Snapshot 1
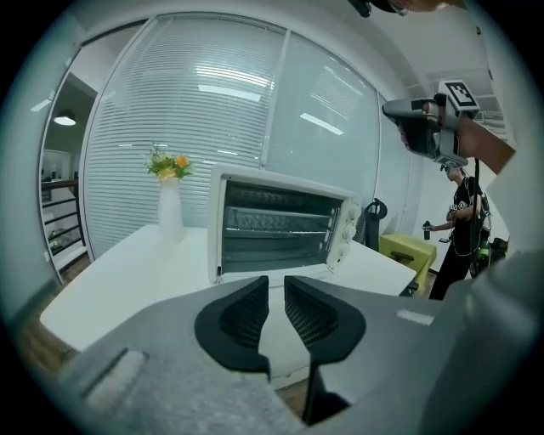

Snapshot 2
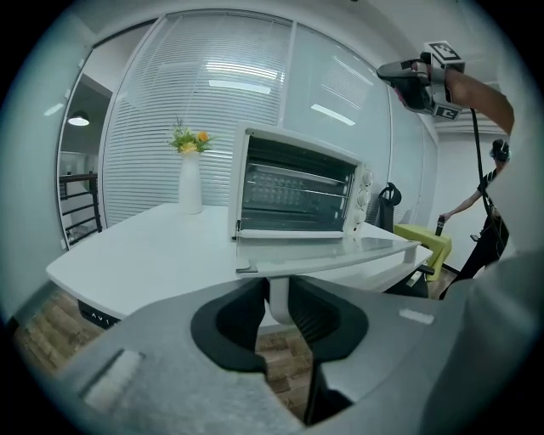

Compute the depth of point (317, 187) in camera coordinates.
About 35.7 cm.
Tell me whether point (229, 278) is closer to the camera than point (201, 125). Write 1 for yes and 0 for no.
1
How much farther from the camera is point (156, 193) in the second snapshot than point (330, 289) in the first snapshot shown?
46.8 cm.
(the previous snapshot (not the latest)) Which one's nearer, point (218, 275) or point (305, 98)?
Point (218, 275).
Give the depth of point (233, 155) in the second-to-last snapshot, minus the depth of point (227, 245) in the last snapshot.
30.3 cm.
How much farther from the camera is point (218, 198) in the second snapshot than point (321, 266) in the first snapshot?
27.1 cm.
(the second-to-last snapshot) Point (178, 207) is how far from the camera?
About 40.0 cm.
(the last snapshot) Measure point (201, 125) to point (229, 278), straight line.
About 72.0 cm.
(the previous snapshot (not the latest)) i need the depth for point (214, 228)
About 23.0 cm.
